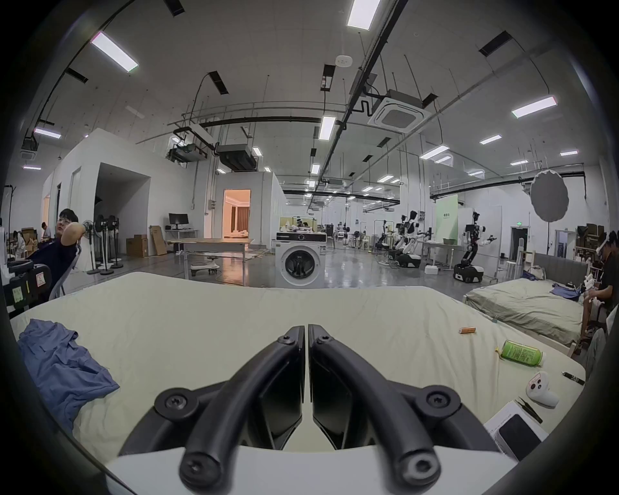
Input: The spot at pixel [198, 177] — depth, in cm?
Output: The camera is 564.3 cm from the spot at pixel [198, 177].
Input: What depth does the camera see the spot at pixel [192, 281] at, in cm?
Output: Roughly 89.7 cm.
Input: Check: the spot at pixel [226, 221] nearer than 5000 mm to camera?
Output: nope
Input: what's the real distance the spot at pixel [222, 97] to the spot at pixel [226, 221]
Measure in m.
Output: 4.767 m or so.
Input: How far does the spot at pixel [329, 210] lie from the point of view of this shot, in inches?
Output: The depth is 314.1 in.
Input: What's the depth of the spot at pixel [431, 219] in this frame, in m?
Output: The depth is 6.175 m.
